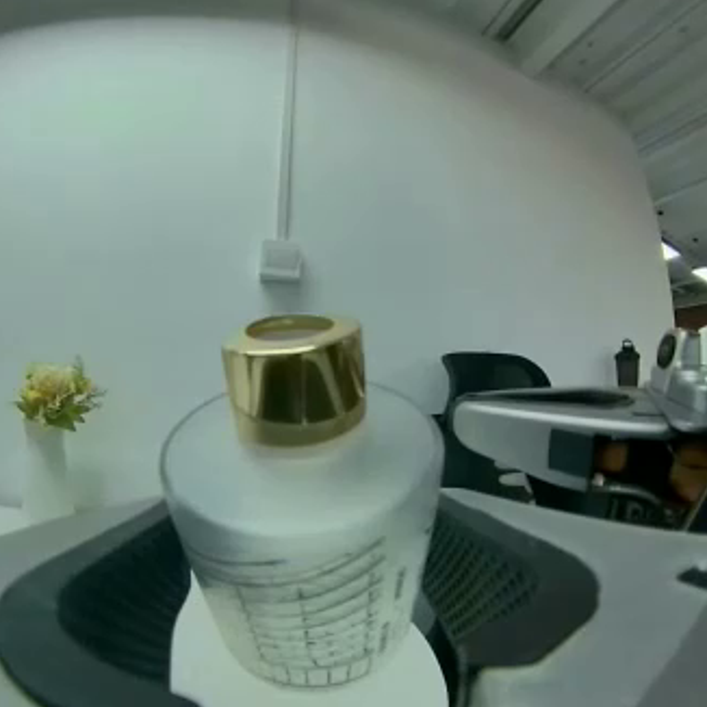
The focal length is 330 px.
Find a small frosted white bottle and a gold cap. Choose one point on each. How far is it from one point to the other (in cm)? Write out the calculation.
Small frosted white bottle: at (300, 538), depth ≈ 5.2 cm
Gold cap: at (293, 378), depth ≈ 5.8 cm
Gap in the image plane ≈ 2.8 cm
Depth gap = 5.8 - 5.2 = 0.6 cm
Total distance = √(gap in the image plane² + depth gap²) = √(2.8² + 0.6²) = 2.9 cm
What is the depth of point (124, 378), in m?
0.608
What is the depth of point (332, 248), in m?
0.747
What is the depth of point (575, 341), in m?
0.900
